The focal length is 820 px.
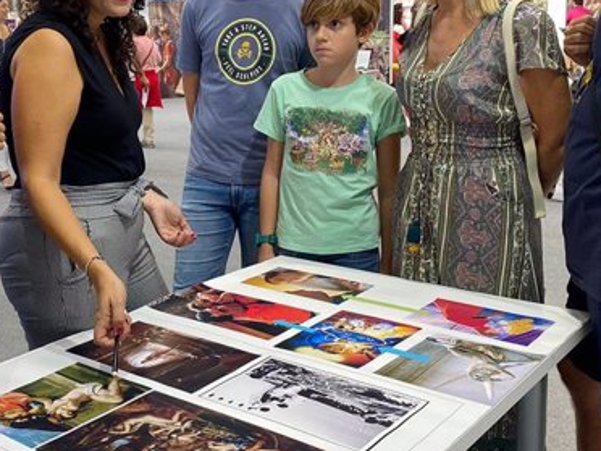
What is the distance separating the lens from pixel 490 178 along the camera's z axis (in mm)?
1693

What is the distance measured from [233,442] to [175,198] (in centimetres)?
484

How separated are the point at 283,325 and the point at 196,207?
77 centimetres

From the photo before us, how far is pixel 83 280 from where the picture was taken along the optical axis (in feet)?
4.90

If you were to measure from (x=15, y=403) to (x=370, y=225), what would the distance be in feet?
3.31

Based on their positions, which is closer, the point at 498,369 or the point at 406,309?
the point at 498,369

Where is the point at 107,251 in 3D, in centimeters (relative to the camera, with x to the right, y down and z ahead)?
(-36, 5, 152)

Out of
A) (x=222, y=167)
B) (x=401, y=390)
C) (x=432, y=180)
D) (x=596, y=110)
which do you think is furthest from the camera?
(x=222, y=167)

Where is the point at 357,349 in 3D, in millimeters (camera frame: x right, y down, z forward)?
(93, 204, 1388)

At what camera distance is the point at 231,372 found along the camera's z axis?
1284 mm

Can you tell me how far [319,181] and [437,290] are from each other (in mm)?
396

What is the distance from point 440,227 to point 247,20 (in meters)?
0.77

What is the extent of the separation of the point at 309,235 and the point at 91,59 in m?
0.73

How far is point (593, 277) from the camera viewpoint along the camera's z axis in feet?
4.97

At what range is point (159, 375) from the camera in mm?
1267

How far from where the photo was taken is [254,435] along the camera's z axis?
1084 millimetres

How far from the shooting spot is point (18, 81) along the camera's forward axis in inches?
54.1

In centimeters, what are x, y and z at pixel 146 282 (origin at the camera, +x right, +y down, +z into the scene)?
(-32, 12, 169)

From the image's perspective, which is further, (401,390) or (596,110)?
(596,110)

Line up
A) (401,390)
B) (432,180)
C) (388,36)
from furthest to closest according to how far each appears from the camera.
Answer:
(388,36)
(432,180)
(401,390)

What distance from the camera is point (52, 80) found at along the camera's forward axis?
4.48ft

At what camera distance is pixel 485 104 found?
1646 mm

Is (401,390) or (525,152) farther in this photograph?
(525,152)
